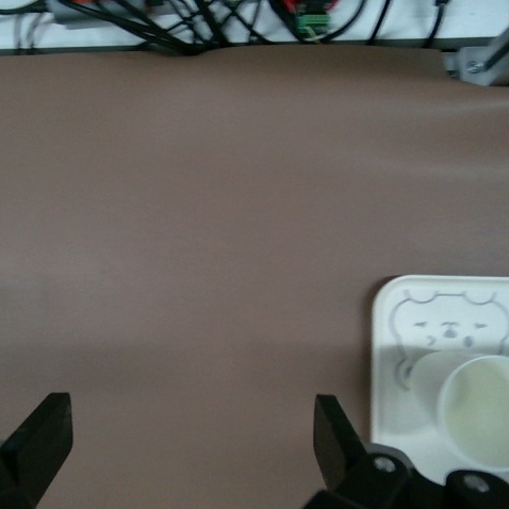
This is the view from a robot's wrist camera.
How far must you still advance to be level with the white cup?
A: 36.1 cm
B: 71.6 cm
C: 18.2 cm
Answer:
C
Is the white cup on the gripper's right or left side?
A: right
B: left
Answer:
A
